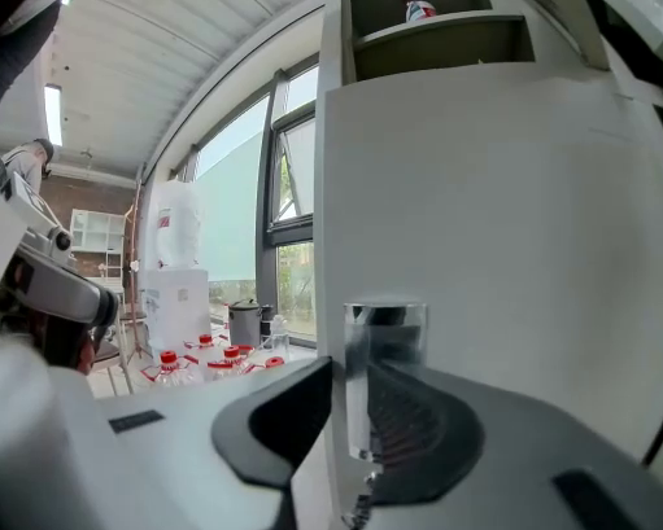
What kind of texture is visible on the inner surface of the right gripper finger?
A ridged texture
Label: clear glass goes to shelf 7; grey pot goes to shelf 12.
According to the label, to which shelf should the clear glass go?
Shelf 7
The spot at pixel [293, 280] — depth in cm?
129.8
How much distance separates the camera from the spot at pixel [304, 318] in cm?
126.3
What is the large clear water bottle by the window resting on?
The large water bottle is on top of a white dispenser.
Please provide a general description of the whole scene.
The view shows a bright room with tall, dark-framed windows, a white panel on the right, and a dark-tipped gripper at a clear glass in the foreground. Several clear plastic containers with red caps stand near the windows, along with a grey pot and a white water dispenser. A person wearing a dark cap is partly visible on the left, near parts of robotic equipment.
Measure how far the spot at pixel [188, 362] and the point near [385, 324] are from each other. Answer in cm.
93.9
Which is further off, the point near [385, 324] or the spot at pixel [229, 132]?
spot at pixel [229, 132]
